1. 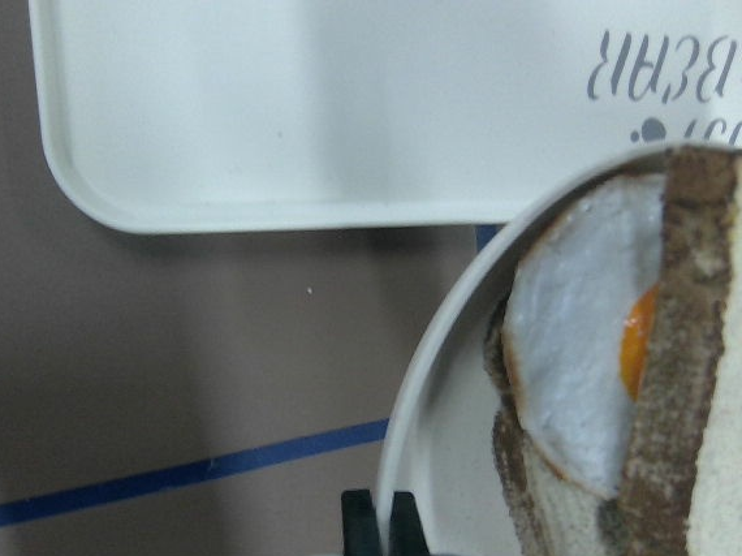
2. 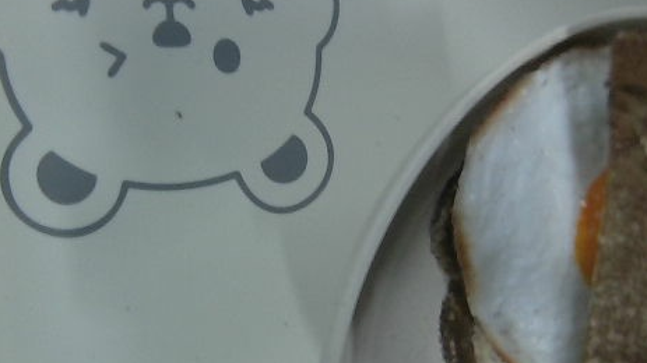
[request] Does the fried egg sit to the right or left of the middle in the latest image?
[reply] right
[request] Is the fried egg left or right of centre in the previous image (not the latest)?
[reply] right
